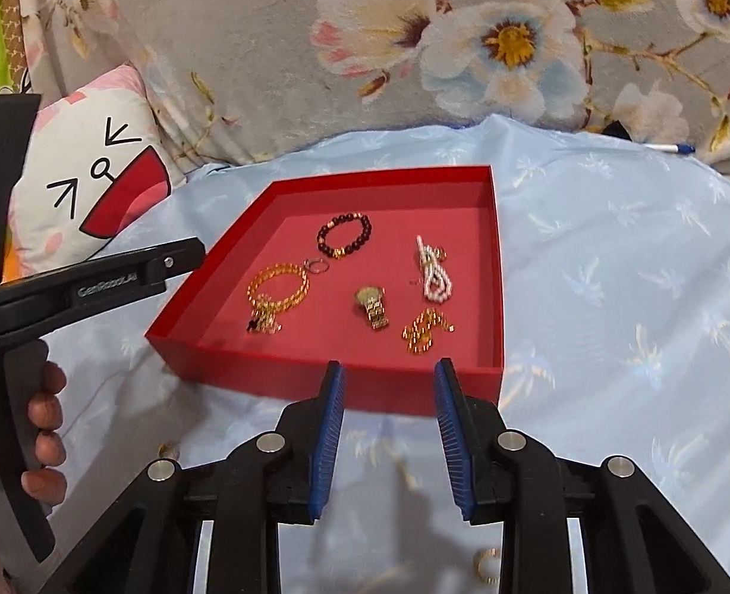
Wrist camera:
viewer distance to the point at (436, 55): 396 millimetres
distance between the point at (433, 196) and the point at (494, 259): 131 millimetres
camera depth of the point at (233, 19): 396 millimetres
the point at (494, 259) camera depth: 260 millimetres
